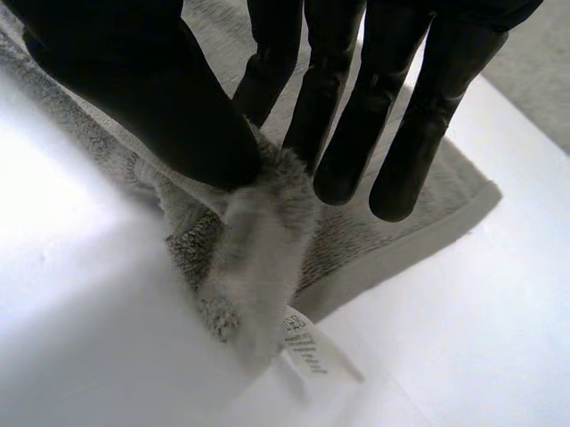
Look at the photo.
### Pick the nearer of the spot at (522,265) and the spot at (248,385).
The spot at (248,385)

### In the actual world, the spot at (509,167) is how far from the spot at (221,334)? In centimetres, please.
38.0 centimeters

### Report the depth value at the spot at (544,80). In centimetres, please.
52.3 centimeters

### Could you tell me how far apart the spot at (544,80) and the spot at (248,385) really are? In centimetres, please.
61.7 centimeters

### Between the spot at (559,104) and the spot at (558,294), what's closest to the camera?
The spot at (558,294)

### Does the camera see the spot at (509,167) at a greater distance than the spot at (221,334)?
Yes

